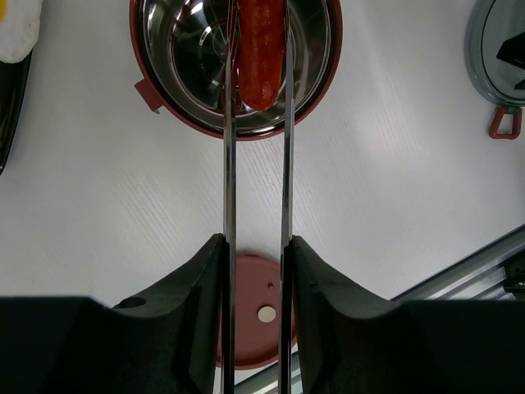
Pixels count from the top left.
### If the gripper needs to reach the white egg at pixel column 19, row 14, does it go left or right from the camera's viewpoint? Answer in JSON.
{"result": "left"}

### Would cropping away the right half of this picture keep the white egg at pixel column 19, row 14 in view? Answer in JSON.
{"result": "yes"}

